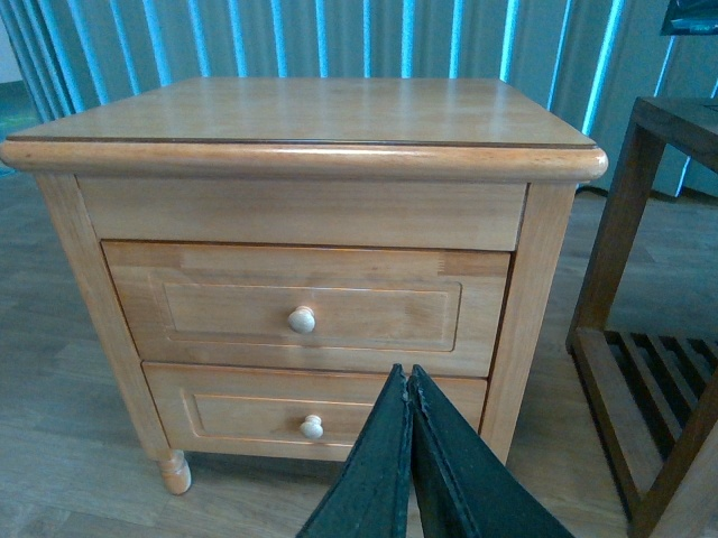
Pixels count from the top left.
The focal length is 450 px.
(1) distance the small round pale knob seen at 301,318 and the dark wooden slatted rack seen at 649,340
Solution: I get 72.5 cm.
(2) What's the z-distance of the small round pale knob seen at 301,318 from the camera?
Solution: It's roughly 41.0 cm from the lens.
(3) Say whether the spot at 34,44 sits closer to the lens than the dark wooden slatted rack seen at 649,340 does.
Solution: no
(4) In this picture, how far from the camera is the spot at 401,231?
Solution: The depth is 37.4 cm.
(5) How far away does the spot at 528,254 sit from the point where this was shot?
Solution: Maybe 38.0 cm.
